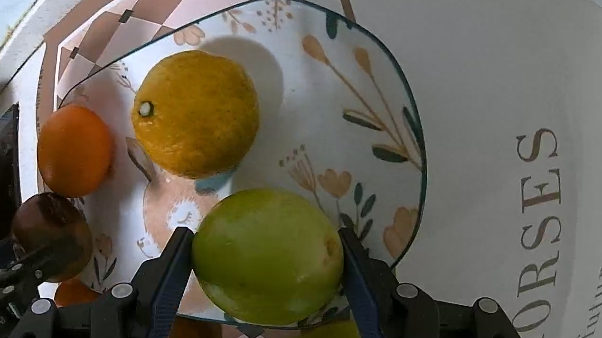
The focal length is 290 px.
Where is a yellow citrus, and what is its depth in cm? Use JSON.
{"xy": [196, 114], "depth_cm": 10.5}
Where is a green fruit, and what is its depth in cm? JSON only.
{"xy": [265, 262], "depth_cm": 8.3}
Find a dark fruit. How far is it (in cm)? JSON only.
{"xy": [51, 229], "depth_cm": 14.1}
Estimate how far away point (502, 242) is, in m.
0.104
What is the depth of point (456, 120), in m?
0.116
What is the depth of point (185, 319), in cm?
16.0
